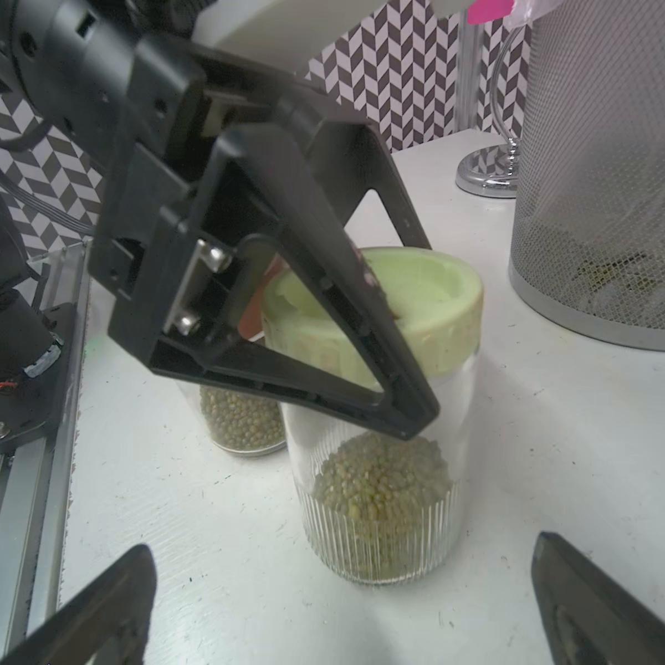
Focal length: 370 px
The axial distance from the jaws to the jar at pixel (383, 518) is 41 millimetres.
The side-to-side move that centers the gripper on the jar at pixel (383, 518) is 22 millimetres to the right.
